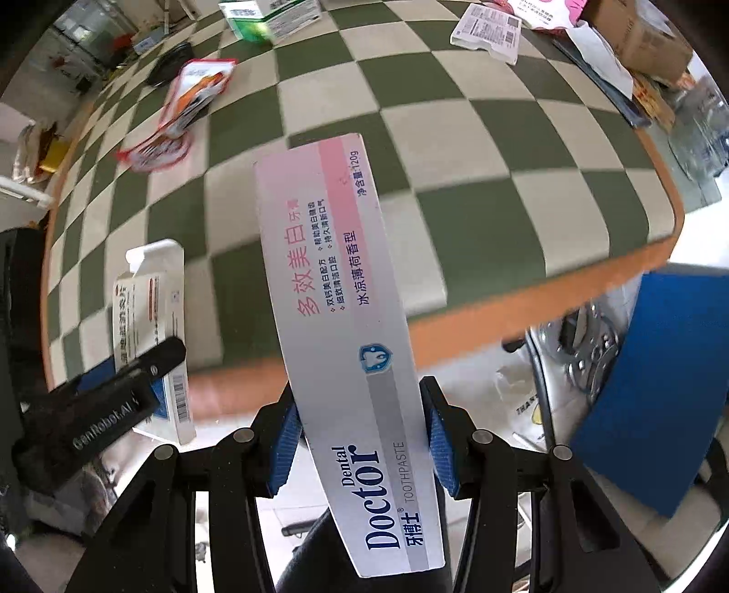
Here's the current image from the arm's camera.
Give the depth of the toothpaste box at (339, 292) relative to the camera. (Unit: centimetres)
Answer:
9.8 centimetres
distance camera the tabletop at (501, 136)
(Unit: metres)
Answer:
0.146 metres
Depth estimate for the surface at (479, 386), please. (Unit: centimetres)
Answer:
82.2 centimetres
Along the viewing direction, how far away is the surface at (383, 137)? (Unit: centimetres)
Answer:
15.3 centimetres
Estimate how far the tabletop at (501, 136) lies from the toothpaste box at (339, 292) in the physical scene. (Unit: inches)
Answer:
6.2 inches
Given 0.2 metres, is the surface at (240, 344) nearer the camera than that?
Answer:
Yes
